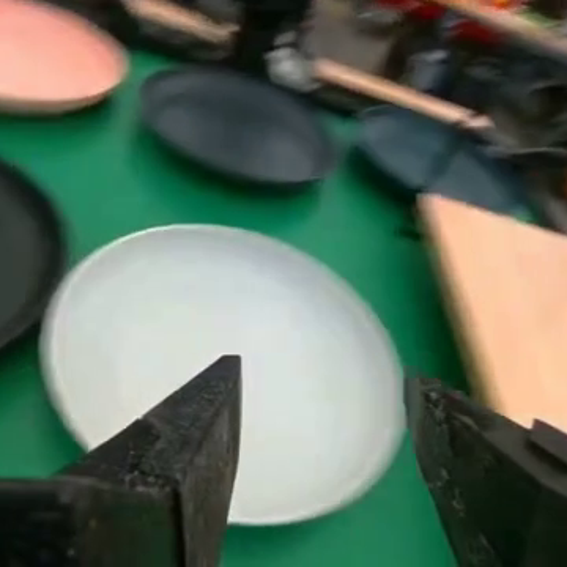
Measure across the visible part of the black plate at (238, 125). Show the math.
True size: about 18.6 cm
Opposite edges: (142, 91), (336, 161)
Size in pixels = sqrt((336 - 142)^2 + (161 - 91)^2) = 206 px
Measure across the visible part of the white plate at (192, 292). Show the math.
True size: about 19.6 cm
Opposite edges: (64, 282), (394, 453)
Size in pixels = sqrt((394 - 64)^2 + (453 - 282)^2) = 372 px
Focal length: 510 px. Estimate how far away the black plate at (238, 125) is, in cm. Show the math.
Depth = focal length * true size / size in pixels = 510 * 18.6 / 206 = 46.0 cm
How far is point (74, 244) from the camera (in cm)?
31.8
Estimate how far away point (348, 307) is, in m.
0.332
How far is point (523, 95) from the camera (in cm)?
331.4
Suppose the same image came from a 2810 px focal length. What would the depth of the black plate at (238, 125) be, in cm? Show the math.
Depth = focal length * true size / size in pixels = 2810 * 18.6 / 206 = 253.7 cm
